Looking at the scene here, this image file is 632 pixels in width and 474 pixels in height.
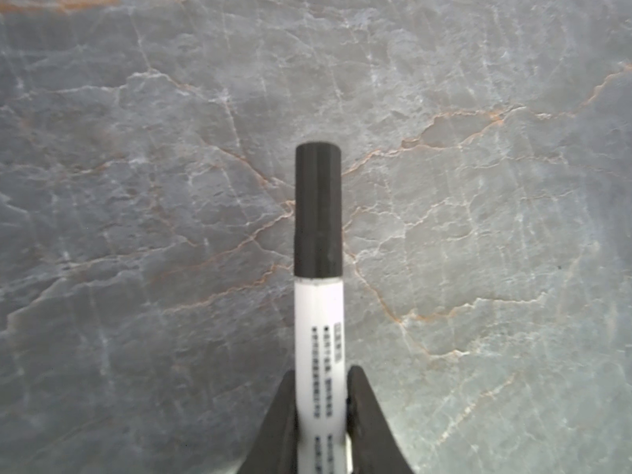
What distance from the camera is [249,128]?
11.0 centimetres

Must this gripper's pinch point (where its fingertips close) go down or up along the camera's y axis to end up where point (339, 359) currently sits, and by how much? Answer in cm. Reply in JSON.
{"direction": "up", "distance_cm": 1.9}

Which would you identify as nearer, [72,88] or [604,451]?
[72,88]

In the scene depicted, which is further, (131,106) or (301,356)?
(131,106)

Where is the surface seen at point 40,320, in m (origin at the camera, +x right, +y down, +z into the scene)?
(-0.086, 0.024, 0.085)

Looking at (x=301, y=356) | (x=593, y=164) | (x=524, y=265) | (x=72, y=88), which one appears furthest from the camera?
(x=593, y=164)

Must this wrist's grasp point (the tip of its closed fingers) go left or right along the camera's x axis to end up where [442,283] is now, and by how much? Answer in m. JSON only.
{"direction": "right", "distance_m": 0.062}

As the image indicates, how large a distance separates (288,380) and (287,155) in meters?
0.080

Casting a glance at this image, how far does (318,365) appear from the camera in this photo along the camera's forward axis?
0.226ft

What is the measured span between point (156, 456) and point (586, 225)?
253mm

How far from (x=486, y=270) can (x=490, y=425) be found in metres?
0.072

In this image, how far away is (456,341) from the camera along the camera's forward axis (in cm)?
13.1

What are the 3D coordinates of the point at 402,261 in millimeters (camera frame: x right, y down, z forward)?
(41, 11, 126)

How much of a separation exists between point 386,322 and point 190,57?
132 millimetres

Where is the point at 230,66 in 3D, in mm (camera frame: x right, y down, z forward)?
(-35, -66, 109)

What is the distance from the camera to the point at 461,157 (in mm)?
143

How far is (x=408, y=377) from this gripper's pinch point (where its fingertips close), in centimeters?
5.0

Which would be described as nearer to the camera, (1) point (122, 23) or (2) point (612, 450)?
(1) point (122, 23)

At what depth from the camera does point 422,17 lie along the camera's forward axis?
5.63 inches

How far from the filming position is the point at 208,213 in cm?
10.2

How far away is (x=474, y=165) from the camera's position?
14.5 centimetres

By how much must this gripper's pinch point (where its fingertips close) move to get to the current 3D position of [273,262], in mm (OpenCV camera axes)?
(-18, -40, 13)

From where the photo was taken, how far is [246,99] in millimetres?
110

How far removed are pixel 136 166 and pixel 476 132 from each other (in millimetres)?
166

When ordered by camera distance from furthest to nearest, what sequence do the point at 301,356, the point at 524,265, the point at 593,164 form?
1. the point at 593,164
2. the point at 524,265
3. the point at 301,356

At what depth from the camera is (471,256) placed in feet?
0.455

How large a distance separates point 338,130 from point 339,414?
0.337 feet
